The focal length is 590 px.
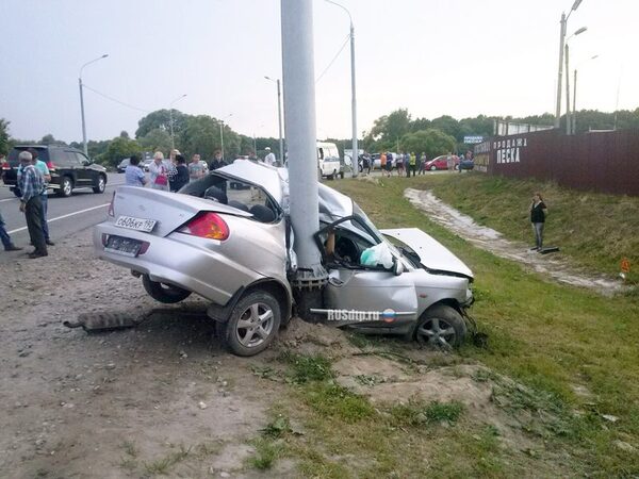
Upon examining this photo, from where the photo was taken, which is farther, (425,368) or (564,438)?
(425,368)

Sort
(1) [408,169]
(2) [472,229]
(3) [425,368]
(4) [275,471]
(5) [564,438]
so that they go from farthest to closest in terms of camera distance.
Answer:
(1) [408,169], (2) [472,229], (3) [425,368], (5) [564,438], (4) [275,471]

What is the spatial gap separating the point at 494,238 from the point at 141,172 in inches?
483

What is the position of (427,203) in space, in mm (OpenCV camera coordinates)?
(5414, -1787, 29734)

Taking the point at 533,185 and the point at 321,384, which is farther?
the point at 533,185

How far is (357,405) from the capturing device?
432cm

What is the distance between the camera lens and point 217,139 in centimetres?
7031

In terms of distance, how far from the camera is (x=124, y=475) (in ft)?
10.3

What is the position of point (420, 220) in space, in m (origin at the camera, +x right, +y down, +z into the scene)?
(3.66, -0.68, 21.58)

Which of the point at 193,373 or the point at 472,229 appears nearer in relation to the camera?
the point at 193,373

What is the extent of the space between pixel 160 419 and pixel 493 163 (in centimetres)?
3162

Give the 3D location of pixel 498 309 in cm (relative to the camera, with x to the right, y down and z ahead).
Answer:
(283, 110, 937)

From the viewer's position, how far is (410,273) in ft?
20.5

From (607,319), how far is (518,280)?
10.1 feet

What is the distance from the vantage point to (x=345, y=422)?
409 cm

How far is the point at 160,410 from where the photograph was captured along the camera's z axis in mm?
3955

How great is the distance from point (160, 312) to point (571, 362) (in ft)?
15.8

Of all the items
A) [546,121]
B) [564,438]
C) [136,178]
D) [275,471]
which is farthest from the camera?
[546,121]

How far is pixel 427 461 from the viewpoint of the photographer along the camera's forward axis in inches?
147

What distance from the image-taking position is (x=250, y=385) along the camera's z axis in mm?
4500

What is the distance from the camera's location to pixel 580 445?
448cm

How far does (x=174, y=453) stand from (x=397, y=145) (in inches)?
2867

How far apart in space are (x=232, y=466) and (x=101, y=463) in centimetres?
71
